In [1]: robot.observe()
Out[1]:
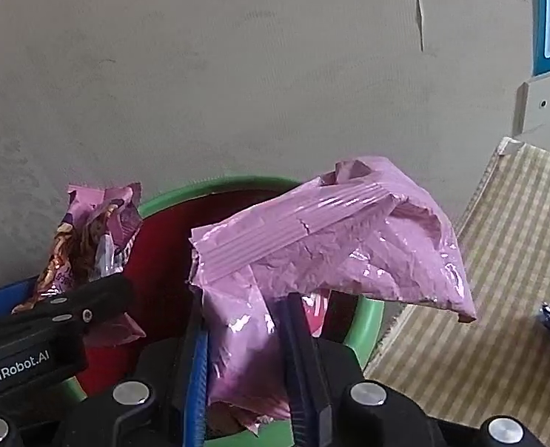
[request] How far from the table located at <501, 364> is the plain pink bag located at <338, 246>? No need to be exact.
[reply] Roughly 0.19 m.
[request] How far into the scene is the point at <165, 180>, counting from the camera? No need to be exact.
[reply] Close to 0.48 m.
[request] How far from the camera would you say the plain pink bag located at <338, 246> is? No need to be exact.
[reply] Close to 0.14 m.
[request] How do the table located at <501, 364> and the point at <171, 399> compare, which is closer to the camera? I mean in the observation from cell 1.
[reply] That's the point at <171, 399>.
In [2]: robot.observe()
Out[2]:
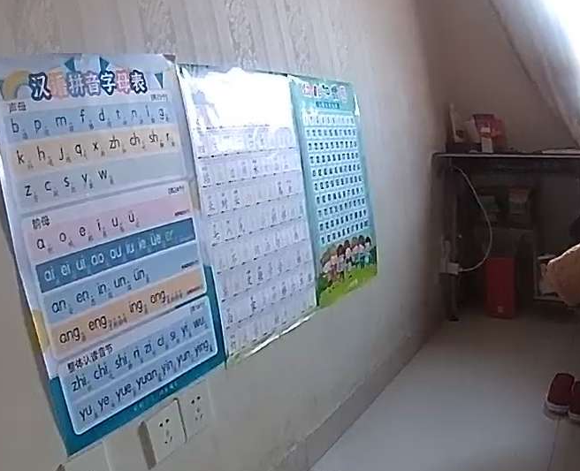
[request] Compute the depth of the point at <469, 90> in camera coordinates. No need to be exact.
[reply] It's roughly 2.53 m from the lens.
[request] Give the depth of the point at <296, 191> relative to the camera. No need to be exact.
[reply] Around 1.29 m.
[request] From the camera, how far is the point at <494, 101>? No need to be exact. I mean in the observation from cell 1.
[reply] Roughly 0.56 m from the viewpoint.
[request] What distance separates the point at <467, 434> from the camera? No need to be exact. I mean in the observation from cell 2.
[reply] Roughly 1.40 m.
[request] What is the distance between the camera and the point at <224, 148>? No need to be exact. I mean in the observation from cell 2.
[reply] The depth is 1.06 m.
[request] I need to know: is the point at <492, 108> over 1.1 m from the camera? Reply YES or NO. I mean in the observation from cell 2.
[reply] YES.
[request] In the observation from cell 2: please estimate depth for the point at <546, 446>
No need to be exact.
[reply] About 1.28 m.
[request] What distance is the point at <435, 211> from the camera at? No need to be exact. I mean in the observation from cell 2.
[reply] The point at <435, 211> sits about 2.28 m away.
